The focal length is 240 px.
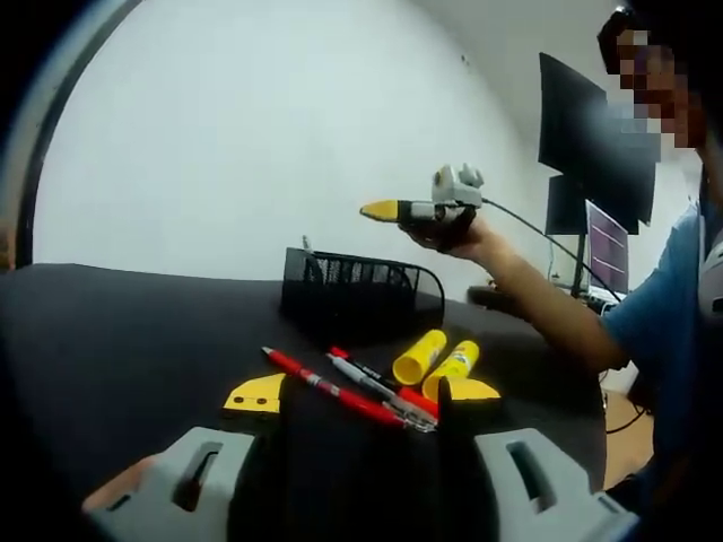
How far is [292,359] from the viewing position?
20.6cm

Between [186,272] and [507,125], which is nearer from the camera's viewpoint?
[186,272]

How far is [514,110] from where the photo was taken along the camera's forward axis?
1.536m

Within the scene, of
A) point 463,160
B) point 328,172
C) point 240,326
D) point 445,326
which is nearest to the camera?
point 240,326

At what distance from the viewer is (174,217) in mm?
403

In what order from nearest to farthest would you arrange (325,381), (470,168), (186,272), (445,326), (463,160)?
1. (325,381)
2. (470,168)
3. (445,326)
4. (186,272)
5. (463,160)

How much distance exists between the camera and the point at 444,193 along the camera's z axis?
0.328 meters

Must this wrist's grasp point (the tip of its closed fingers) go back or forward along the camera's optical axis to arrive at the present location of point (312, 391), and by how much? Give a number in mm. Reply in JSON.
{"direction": "forward", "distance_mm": 37}

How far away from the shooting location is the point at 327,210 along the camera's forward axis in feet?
2.186

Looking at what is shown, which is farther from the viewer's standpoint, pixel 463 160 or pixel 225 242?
pixel 463 160

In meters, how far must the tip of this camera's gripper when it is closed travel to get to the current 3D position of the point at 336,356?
0.109

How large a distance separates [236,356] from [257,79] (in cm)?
67.4

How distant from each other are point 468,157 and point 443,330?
109.1 centimetres

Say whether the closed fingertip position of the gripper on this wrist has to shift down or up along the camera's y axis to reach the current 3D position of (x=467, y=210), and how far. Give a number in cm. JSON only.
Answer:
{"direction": "up", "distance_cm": 13.8}

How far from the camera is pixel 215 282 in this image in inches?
17.43

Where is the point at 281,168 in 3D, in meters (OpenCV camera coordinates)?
(-0.222, -0.267, 0.558)

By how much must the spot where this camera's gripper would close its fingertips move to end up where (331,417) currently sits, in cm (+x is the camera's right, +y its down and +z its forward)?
(-2.1, 4.6, 1.2)

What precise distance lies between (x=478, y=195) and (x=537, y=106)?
2.251 m

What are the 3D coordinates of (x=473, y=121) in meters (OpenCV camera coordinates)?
(0.637, -0.889, 1.113)

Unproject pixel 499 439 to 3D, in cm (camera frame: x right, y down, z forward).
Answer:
(4.3, 5.4, 5.3)

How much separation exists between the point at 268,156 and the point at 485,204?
3.960 ft

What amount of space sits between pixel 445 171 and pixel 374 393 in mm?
314

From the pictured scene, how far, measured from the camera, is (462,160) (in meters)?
1.065

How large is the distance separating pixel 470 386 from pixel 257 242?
576 mm

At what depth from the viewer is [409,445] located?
0.115m

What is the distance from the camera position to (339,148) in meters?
0.655
